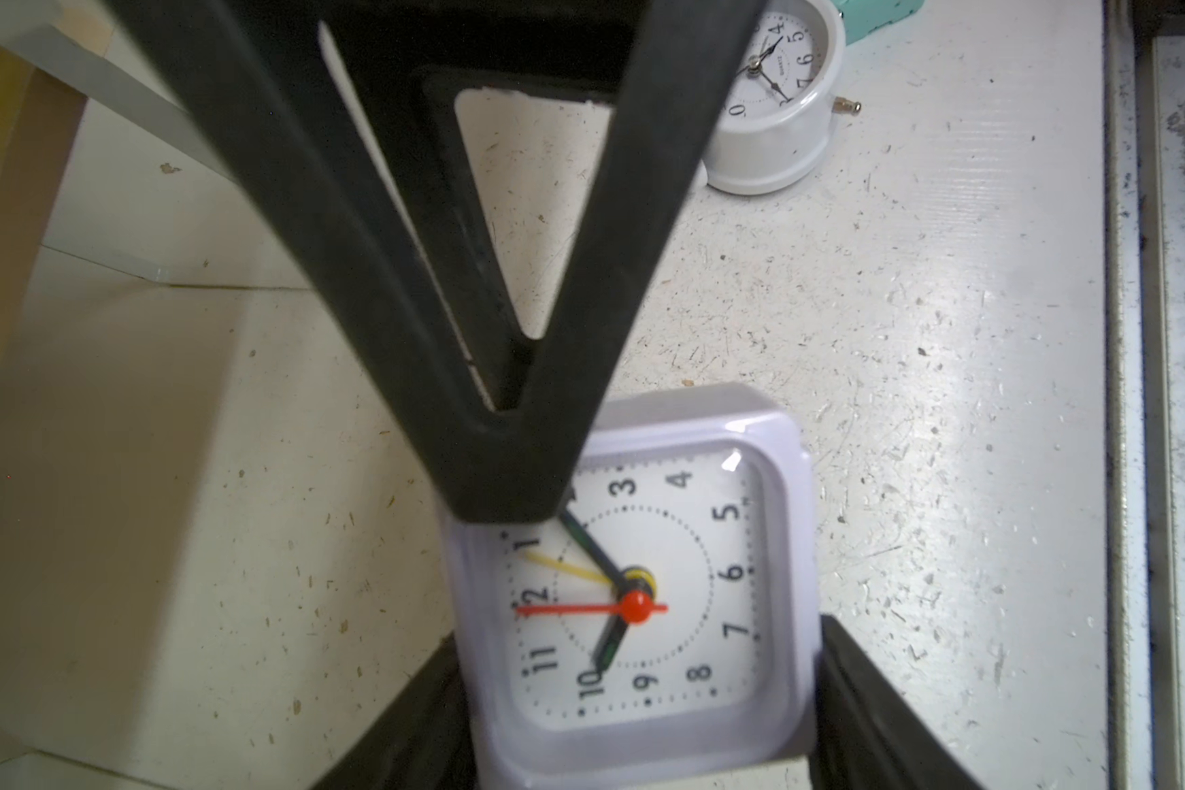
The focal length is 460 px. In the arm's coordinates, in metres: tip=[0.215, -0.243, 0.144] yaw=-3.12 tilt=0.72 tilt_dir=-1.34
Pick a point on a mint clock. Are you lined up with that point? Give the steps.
Mint clock: pixel (876, 0)
Going straight down, the gripper lands at: (649, 638)
Offset right in the image ≈ 0.105 m
Offset up in the image ≈ 0.263 m
Image right, in the arm's axes = (cos(yaw), sin(yaw)) = (cos(-3.12), sin(-3.12)) = (-1.000, -0.022)
Image up, in the arm's axes = (-sin(yaw), cos(yaw)) = (0.022, -1.000)
Move = offset right * image right + offset up * image up = 0.105 * (-1.000, -0.022) + 0.263 * (0.022, -1.000) = (-0.099, -0.265) m
Target = tip + move = (0.215, -0.243) + (-0.099, -0.265) = (0.116, -0.508) m
Length of the move = sqrt((-0.099)^2 + (-0.265)^2) = 0.283 m
Lined up (within 0.02 m)? 0.283 >= 0.02, so no
